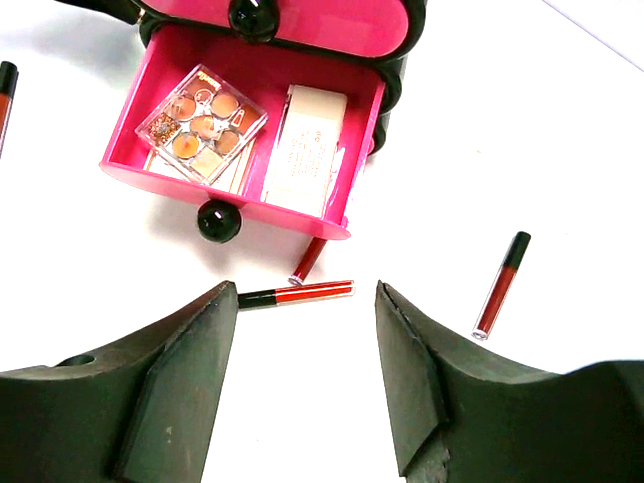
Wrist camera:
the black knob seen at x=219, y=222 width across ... 28 mm
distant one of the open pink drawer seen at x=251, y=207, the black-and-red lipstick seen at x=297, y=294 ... the black-and-red lipstick
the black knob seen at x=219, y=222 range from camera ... 258 mm
